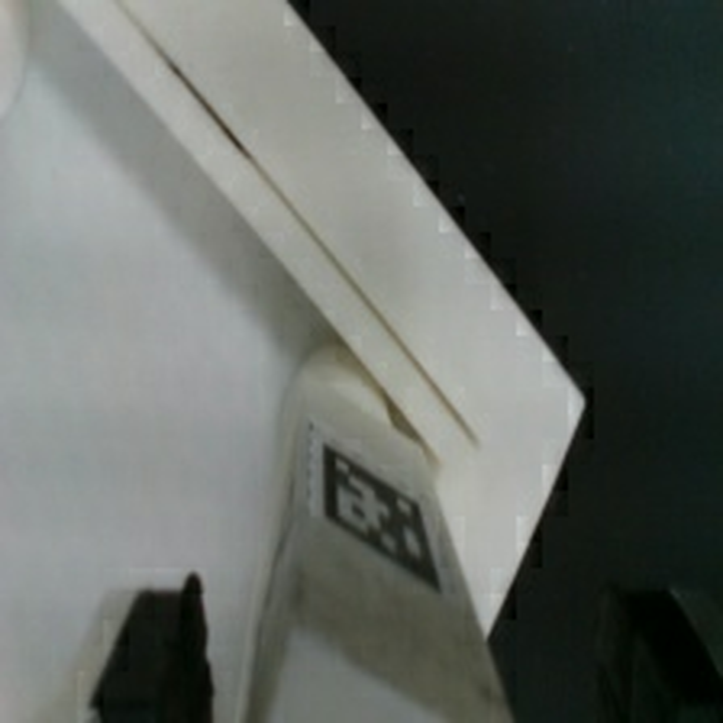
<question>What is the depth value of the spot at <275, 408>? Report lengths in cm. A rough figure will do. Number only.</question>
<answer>15</answer>
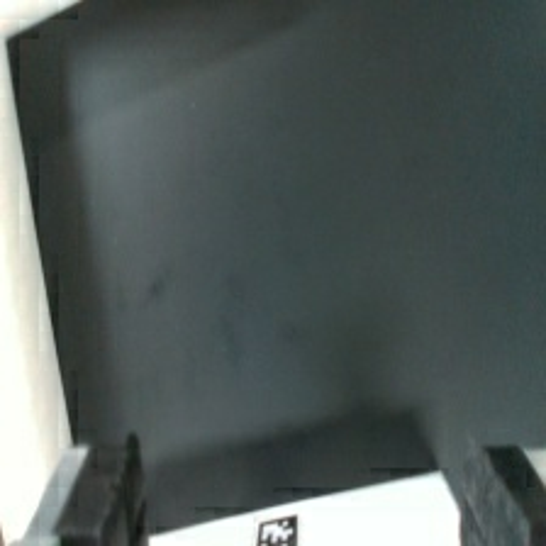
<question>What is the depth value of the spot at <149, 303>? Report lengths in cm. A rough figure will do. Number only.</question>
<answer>20</answer>
